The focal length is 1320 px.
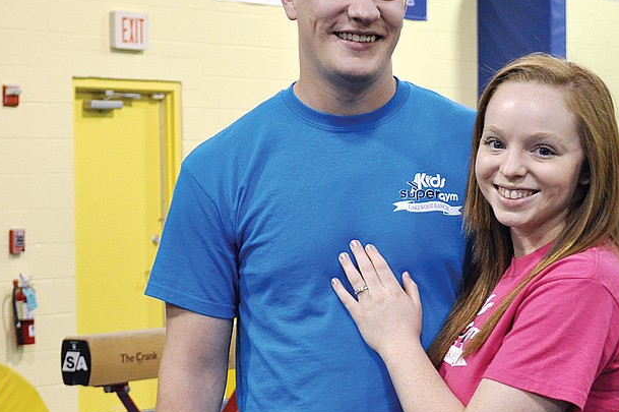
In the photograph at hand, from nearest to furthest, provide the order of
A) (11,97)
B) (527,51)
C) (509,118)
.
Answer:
(509,118)
(11,97)
(527,51)

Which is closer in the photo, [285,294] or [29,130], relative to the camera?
[285,294]

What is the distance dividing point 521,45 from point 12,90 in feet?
14.0

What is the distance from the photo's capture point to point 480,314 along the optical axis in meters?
1.88

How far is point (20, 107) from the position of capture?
26.0 feet

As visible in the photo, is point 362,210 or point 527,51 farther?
point 527,51

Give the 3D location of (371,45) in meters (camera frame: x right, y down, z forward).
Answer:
(0.09, -0.24, 1.98)

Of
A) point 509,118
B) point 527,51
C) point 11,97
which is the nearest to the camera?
point 509,118

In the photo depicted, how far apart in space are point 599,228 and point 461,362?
0.89 feet

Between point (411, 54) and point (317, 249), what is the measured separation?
27.0ft

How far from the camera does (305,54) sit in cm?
204

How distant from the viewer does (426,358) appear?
1.85 m

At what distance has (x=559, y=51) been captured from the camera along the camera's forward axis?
10054mm

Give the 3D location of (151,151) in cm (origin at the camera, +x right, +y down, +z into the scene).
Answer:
(-104, -36, 877)

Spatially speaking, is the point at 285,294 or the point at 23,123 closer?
the point at 285,294

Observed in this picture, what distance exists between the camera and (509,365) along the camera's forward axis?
174 cm

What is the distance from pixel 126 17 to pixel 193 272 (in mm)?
6549

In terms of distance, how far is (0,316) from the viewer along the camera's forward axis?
308 inches

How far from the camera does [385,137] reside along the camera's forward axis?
201 cm

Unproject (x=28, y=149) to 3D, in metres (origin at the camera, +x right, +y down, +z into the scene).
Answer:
(-1.68, -0.34, 8.00)

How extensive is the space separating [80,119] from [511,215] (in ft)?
22.1

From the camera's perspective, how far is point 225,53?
29.5 ft

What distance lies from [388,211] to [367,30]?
270mm
